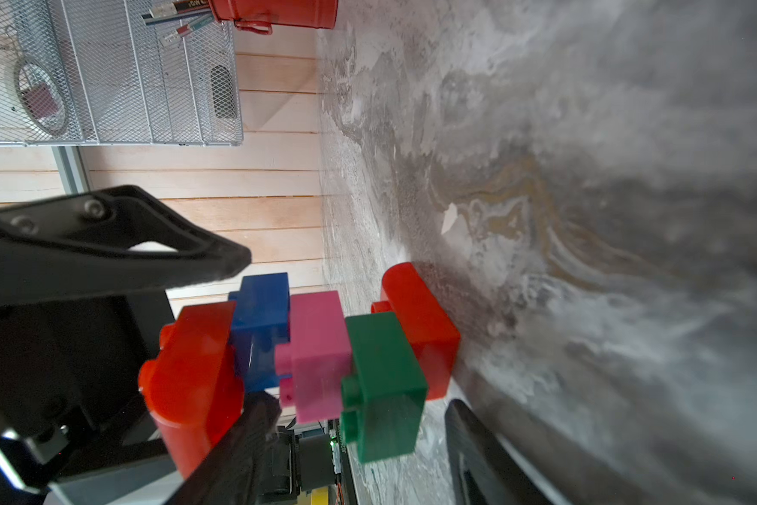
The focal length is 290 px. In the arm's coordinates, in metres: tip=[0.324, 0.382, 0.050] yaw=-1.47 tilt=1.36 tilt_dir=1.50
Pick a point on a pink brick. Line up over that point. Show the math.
Pink brick: at (316, 355)
Spot straight below the gripper: (461, 400)
Offset right in the picture ≈ -0.001 m
Offset up in the picture ≈ 0.024 m
Picture right, in the arm's axes = (cos(yaw), sin(yaw)) = (cos(-1.47), sin(-1.47)) = (0.101, -0.995)
Picture up, in the arm's axes = (-sin(yaw), cos(yaw)) = (0.995, 0.101)
Move = offset right * picture right + offset up * picture up = -0.001 * (0.101, -0.995) + 0.024 * (0.995, 0.101) = (0.024, 0.003) m
Target = tip + move = (0.324, 0.382) + (0.024, 0.003) = (0.348, 0.385) m
Distance to move = sqrt(0.024^2 + 0.003^2) = 0.024 m
Lined up already (within 0.02 m)? 0.024 >= 0.02, so no
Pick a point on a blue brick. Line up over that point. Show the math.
Blue brick: at (259, 330)
Spot straight below the gripper: (461, 400)
Offset right in the picture ≈ -0.014 m
Offset up in the picture ≈ 0.026 m
Picture right, in the arm's axes = (cos(yaw), sin(yaw)) = (cos(-1.47), sin(-1.47)) = (0.101, -0.995)
Picture up, in the arm's axes = (-sin(yaw), cos(yaw)) = (0.995, 0.101)
Move = offset right * picture right + offset up * picture up = -0.014 * (0.101, -0.995) + 0.026 * (0.995, 0.101) = (0.024, 0.017) m
Target = tip + move = (0.324, 0.382) + (0.024, 0.017) = (0.348, 0.399) m
Distance to move = sqrt(0.024^2 + 0.017^2) = 0.029 m
Lined up already (within 0.02 m)? 0.029 >= 0.02, so no
